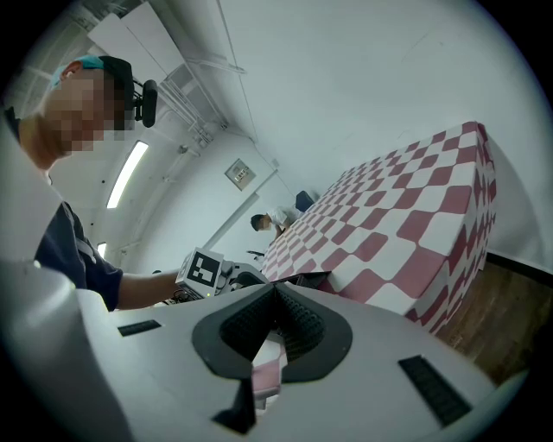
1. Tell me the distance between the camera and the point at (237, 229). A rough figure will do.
9ft
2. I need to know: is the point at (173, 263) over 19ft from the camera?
no
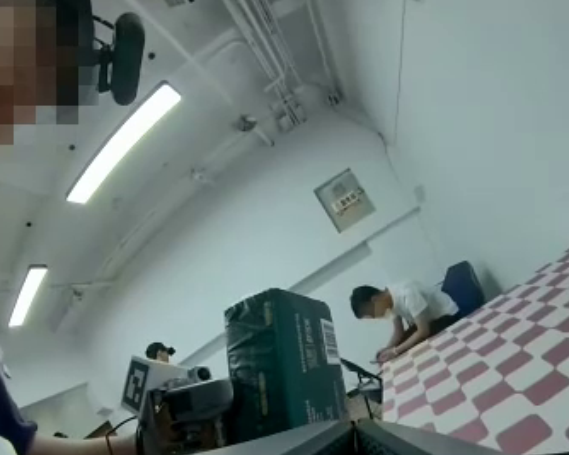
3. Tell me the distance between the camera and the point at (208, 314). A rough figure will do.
10ft
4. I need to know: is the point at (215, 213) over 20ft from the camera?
no
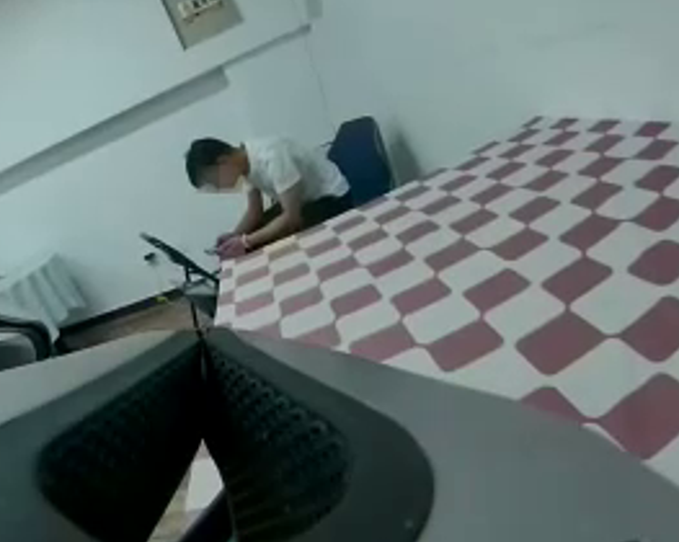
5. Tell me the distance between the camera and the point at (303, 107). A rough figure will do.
8ft
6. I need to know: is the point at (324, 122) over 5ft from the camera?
yes
